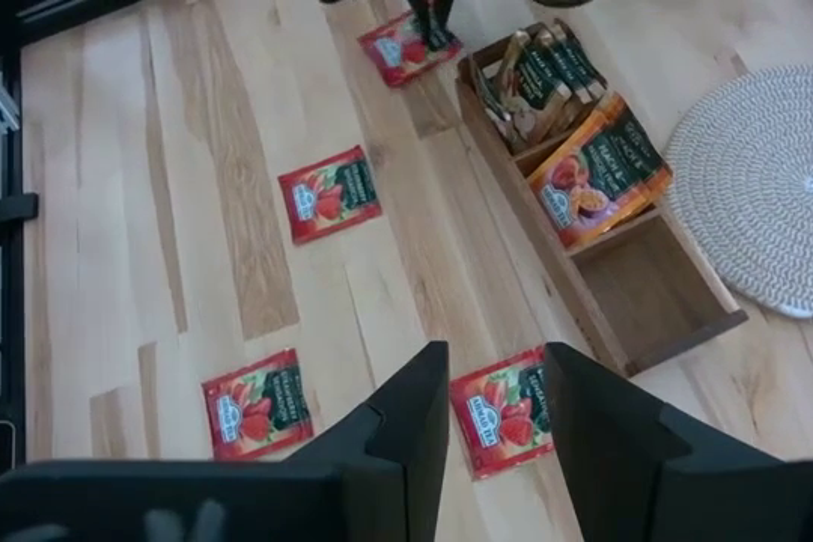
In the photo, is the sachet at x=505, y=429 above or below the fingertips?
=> Below.
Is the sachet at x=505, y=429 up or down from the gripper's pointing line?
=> Down.
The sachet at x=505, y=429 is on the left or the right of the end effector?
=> Right.
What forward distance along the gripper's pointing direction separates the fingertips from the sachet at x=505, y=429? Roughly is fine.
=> 17 cm.
